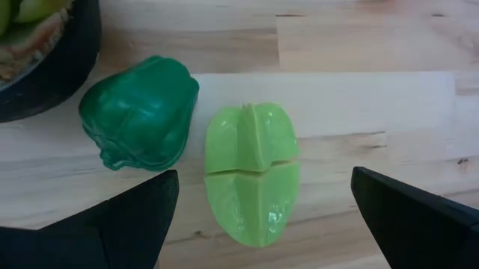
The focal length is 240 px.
Question: What translation, in cm, carries the fingertip point onto the green pepper? Express it along the camera axes: x forward, y right, z up.
Answer: (-0.9, -5.2, 2.9)

